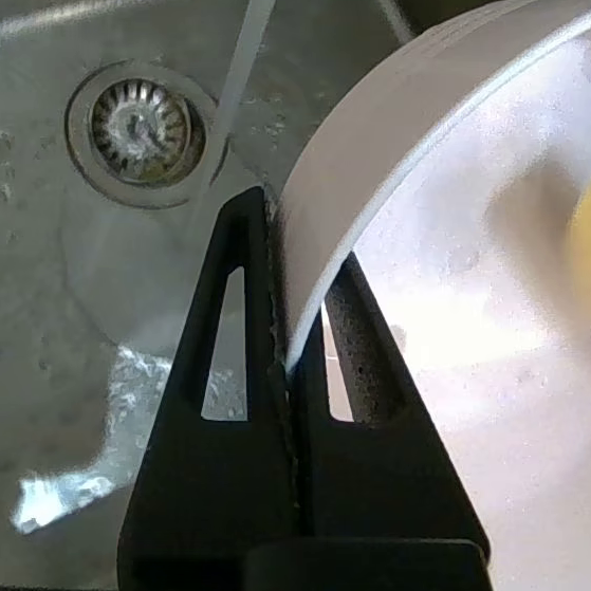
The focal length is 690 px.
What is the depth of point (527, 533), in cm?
15.1
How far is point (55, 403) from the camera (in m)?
0.436
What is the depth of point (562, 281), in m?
0.166
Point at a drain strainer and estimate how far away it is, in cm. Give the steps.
Position in the image: (137, 117)
Endpoints: (67, 109), (201, 155)
Apparent span = √((201 - 67)² + (155 - 109)²) = 142 px
Actual span ≈ 10.4 cm
Depth = focal length × actual span / apparent span = 690 × 10.4 / 142 = 50.5 cm
